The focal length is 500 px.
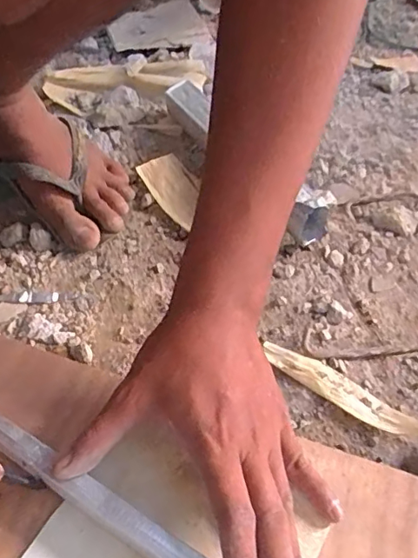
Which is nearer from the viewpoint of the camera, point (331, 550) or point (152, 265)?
point (331, 550)

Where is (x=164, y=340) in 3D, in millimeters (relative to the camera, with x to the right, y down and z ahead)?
(-27, 37, 299)

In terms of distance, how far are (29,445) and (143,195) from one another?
0.995 ft

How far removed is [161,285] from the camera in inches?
17.77

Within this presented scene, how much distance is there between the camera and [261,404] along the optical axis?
28.9 cm

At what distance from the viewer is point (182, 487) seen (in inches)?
12.10

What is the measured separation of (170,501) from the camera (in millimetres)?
301

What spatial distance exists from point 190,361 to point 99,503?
0.319ft

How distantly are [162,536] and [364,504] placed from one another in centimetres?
13.1

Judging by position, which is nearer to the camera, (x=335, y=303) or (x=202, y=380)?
(x=202, y=380)

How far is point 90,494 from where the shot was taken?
0.893ft

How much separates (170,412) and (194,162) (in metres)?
0.36

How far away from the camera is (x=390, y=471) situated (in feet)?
1.06

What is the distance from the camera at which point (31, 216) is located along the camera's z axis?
0.50 metres

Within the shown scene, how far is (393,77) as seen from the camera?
0.64 meters

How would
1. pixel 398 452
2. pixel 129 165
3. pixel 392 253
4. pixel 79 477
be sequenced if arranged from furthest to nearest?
pixel 129 165
pixel 392 253
pixel 398 452
pixel 79 477

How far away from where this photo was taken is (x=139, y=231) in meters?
0.50

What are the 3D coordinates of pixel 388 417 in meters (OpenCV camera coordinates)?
(0.129, 0.102, 0.370)

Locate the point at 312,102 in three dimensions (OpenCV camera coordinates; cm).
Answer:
(5.2, -9.0, 28.8)

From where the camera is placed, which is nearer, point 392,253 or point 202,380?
point 202,380

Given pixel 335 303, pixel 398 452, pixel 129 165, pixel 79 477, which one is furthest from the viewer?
pixel 129 165
